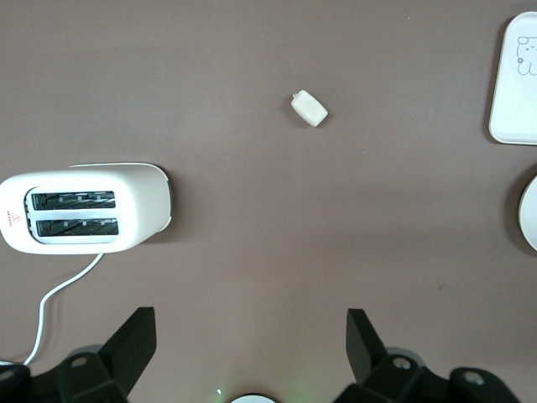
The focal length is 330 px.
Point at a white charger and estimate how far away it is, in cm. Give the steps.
Pixel: (308, 108)
Opposite edges: (294, 94), (321, 121)
Size in pixels = sqrt((321 - 294)^2 + (121 - 94)^2) = 38 px
Physical size: about 6.8 cm
Depth = focal length * physical size / size in pixels = 330 * 6.8 / 38 = 59.1 cm
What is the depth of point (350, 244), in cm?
64.3
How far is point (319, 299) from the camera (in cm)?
66.4
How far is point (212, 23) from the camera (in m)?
0.583
